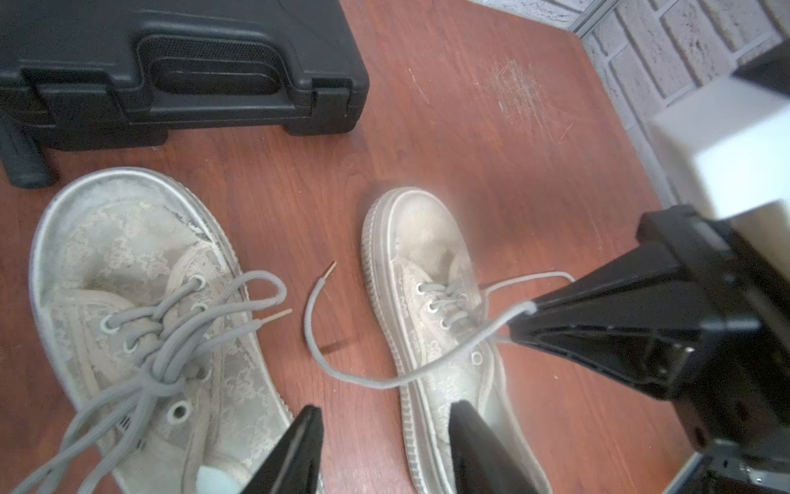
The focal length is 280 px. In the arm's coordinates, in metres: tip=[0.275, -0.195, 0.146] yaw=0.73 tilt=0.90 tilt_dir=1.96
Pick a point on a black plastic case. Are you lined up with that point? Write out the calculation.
Black plastic case: at (113, 73)
Spot straight below the gripper: (321, 387)
Gap right in the image ≈ -0.144 m
Gap up in the image ≈ 0.163 m
Image right, in the arm's axes = (cos(yaw), sin(yaw)) = (cos(0.73), sin(0.73)) = (0.745, 0.667)
Image up, in the arm's axes = (-sin(yaw), cos(yaw)) = (-0.667, 0.745)
Move = gap right × image right + gap up × image up = -0.144 × (0.745, 0.667) + 0.163 × (-0.667, 0.745) = (-0.216, 0.025) m
Goal = tip + move = (0.275, -0.195) + (-0.216, 0.025) = (0.059, -0.170) m
Distance to move = √((-0.216)² + 0.025²) = 0.217 m
Lined up (within 0.02 m)? 0.217 ≥ 0.02, so no
